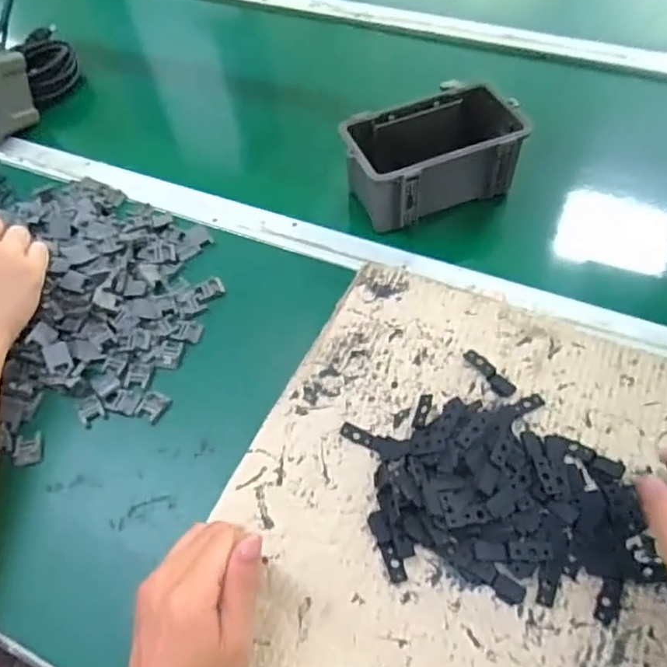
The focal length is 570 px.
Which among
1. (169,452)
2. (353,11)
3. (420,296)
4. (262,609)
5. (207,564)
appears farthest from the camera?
(353,11)

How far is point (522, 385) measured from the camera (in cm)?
47.7

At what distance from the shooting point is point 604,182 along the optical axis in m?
1.397

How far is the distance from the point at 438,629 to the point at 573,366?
24.0 cm

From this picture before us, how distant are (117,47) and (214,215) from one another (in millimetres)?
1938

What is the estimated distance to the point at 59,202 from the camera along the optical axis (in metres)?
0.624

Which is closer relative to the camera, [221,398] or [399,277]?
[221,398]

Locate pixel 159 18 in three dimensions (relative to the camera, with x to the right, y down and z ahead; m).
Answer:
(-0.625, -1.134, 2.056)

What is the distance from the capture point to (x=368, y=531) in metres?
0.414

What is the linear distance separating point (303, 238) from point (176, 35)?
6.205 feet

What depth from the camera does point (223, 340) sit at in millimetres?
525

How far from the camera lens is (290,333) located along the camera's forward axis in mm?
525

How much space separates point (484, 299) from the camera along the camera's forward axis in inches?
20.92

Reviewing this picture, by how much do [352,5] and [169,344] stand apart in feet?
2.056

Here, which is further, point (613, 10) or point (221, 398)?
point (613, 10)

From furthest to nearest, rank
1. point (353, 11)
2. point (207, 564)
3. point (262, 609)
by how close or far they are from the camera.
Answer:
1. point (353, 11)
2. point (262, 609)
3. point (207, 564)

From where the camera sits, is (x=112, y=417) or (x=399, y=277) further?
(x=399, y=277)

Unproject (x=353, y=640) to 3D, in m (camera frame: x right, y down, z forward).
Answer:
(0.013, 0.203, 0.376)

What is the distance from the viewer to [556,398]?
469 mm

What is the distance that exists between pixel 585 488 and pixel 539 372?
0.103 meters

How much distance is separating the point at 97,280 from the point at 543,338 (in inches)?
16.36

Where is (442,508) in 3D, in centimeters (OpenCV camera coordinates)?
(7.6, 12.2, 39.6)

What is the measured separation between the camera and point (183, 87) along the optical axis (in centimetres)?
223.5
